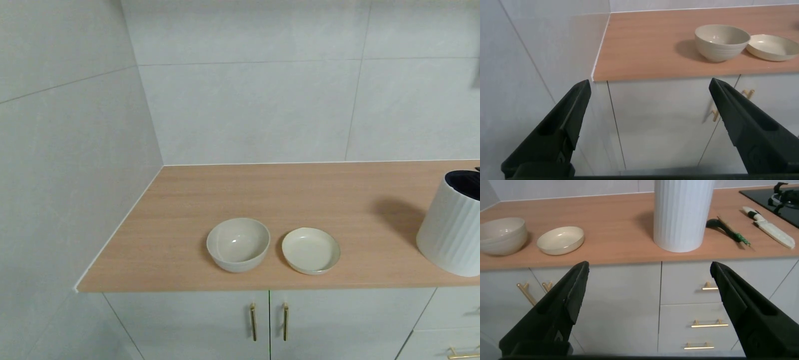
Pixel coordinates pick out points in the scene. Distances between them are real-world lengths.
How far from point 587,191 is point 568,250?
1.694 feet

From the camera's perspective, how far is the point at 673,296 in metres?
0.55

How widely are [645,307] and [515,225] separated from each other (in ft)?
1.67

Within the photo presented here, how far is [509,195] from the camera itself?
33.00 inches

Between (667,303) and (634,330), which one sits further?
(634,330)

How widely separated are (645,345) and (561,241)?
621 mm

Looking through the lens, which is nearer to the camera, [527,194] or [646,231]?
[646,231]

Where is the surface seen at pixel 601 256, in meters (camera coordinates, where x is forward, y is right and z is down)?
(0.440, -0.101, -0.036)

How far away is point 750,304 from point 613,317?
1.989 ft

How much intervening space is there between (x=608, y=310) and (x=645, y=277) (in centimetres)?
21.5

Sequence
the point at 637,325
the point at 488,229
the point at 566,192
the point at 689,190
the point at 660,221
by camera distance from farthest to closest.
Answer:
1. the point at 566,192
2. the point at 637,325
3. the point at 488,229
4. the point at 660,221
5. the point at 689,190

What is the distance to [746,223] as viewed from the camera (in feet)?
1.75

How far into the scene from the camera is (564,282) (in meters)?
0.09

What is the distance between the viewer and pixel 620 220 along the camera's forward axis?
22.88 inches

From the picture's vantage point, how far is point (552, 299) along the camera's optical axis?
8.3cm

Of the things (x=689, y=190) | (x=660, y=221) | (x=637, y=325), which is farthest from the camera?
(x=637, y=325)

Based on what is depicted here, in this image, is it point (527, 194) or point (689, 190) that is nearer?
point (689, 190)

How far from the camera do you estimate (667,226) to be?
401mm

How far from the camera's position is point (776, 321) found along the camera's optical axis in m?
0.07

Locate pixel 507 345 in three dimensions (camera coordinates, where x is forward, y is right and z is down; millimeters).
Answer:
(60, -49, 28)

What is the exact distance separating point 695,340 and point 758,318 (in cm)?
80.3

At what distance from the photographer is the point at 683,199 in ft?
1.14

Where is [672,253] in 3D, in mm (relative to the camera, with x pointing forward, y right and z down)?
(430, 89, -42)
